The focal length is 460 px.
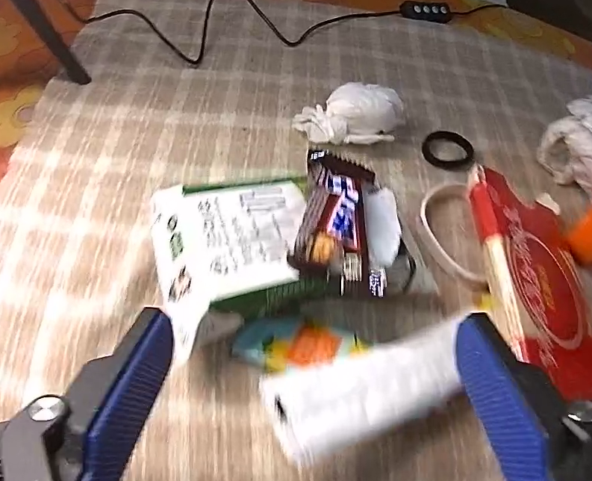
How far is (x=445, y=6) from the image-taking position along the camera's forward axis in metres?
0.44

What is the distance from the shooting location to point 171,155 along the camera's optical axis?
0.29 meters

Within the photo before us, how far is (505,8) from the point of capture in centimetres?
51.2

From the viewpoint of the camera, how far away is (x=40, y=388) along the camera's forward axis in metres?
0.20

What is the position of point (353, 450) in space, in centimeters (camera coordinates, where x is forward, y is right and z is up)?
(20.6, 2.7, -10.2)

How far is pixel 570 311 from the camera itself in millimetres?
232

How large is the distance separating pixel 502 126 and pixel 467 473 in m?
0.27

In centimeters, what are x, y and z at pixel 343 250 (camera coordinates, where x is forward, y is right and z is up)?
(20.9, 2.2, -0.5)

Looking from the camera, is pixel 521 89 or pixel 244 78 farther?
pixel 521 89

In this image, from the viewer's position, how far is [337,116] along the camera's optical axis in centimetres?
29.4

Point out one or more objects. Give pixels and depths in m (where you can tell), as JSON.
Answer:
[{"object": "dark brown chocolate bar wrapper", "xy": [335, 222], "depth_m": 0.216}, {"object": "black rubber ring", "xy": [449, 151]}, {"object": "white paper tube", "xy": [369, 398], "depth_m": 0.185}]

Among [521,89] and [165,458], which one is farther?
[521,89]

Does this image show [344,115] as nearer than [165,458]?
No

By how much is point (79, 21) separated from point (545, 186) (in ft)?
1.42

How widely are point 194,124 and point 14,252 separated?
147 millimetres

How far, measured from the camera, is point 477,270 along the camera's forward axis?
0.888 feet

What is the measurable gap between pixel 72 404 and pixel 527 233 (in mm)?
251

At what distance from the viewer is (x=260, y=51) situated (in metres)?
0.35
